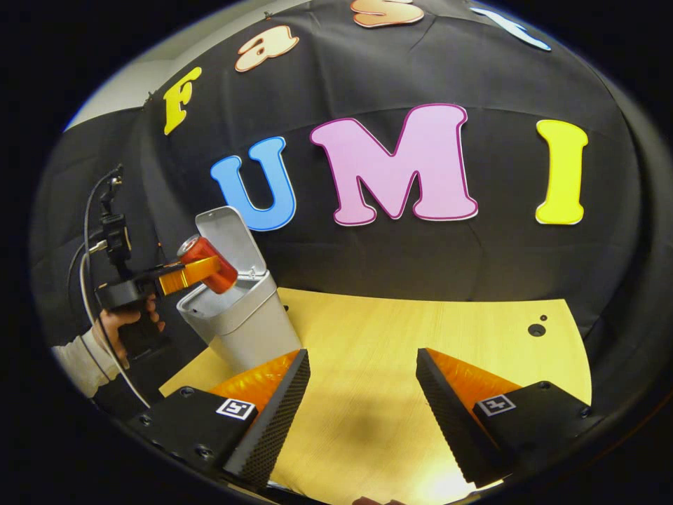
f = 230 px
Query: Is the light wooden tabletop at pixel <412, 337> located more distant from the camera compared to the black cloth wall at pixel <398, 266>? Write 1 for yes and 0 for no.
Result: 0
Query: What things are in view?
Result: Colourful letters, red can, grey bin, grippers, hand, wooden table, black cloth.
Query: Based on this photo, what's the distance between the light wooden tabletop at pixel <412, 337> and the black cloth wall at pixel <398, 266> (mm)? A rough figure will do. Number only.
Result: 228
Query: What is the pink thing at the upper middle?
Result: It is a large cut-out letter M.
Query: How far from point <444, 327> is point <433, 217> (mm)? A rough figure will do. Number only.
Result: 338
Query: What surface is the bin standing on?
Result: It is standing on a light wooden tabletop.
